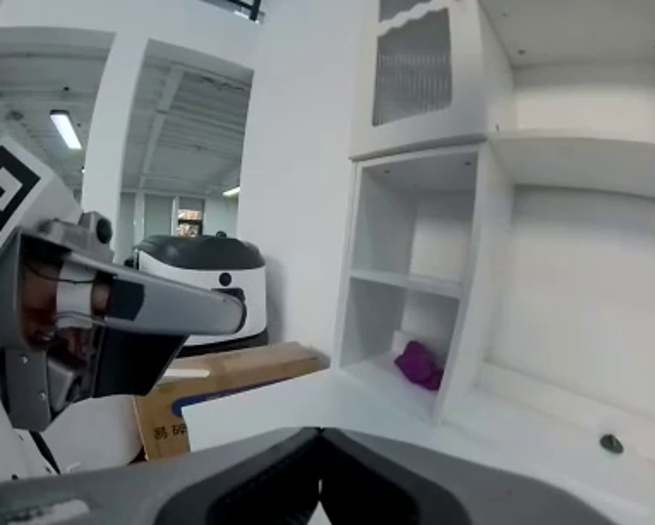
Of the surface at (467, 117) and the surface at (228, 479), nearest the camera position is the surface at (228, 479).
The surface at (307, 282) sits 1.07 m from the camera.
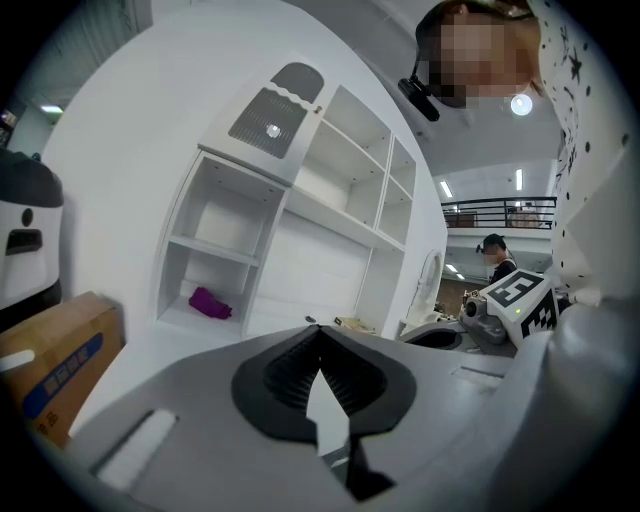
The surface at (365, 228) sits 0.60 m from the camera.
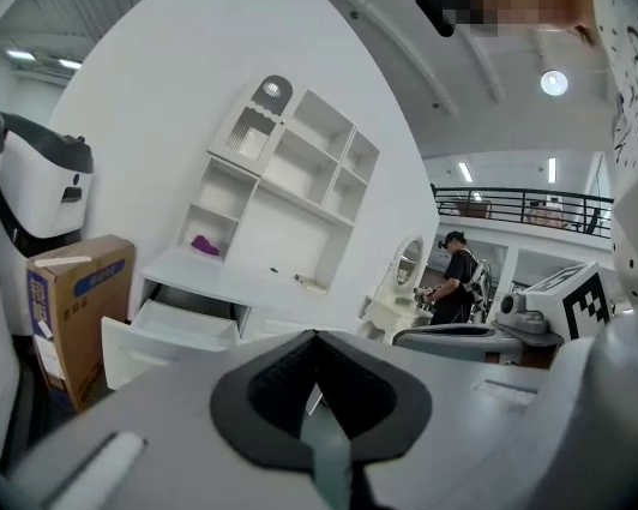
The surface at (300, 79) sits 0.79 m from the camera.
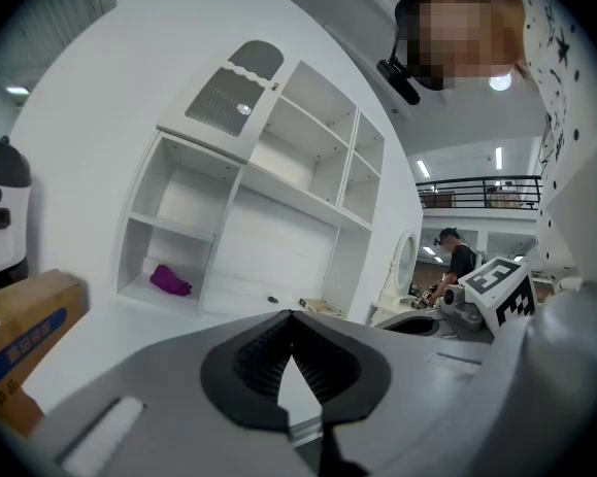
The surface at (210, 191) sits 0.59 m from the camera.
